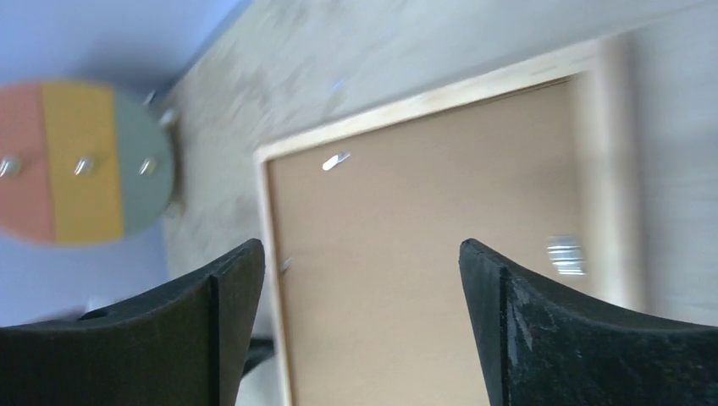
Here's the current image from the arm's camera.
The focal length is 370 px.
Question: how far is it the point at (28,237) to the point at (214,24)
Measure in inches.
Answer: 14.5 in.

Question: Roughly how far is the point at (271,257) from the point at (599,315) in the actual scene in inches?
Answer: 14.6 in.

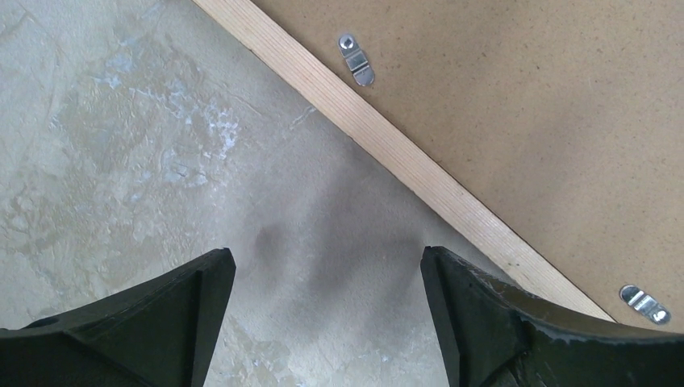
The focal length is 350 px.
Question: how far is it the point at (106,99) to the point at (305,56)
Measure in inches.
Answer: 4.0 in.

Question: Roughly how far is the point at (248,312) from the point at (326,85) in the actual scene in inches?
Answer: 4.6 in.

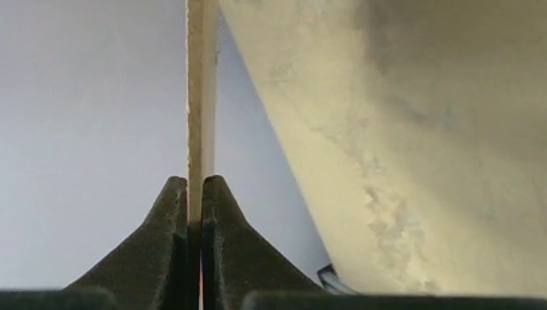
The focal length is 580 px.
Question: how far is it the point at (142,32) to the point at (510,114)
Measure in inches.
Answer: 17.8 in.

Question: Roughly how far is the point at (304,4) from the point at (348,16) in the actual scene in inches?
Answer: 2.4 in.

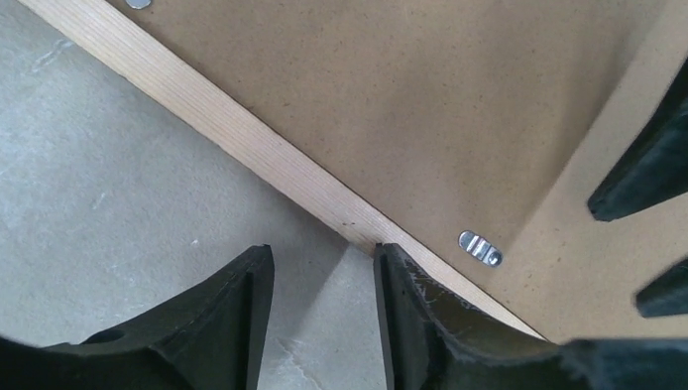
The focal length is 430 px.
Question: how far is it the point at (212,88) to the point at (184,12)
Measure in inches.
Answer: 1.0 in.

Question: Roughly how far is the point at (77,23) from the point at (646,87) in the actual scene in inches?
Answer: 8.7 in.

